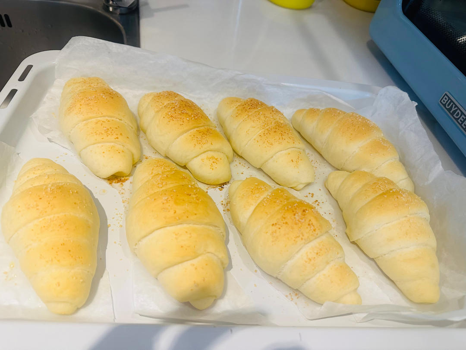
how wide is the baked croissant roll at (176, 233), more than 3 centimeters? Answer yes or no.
Yes.

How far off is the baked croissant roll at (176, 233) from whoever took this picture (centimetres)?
30.7 centimeters.

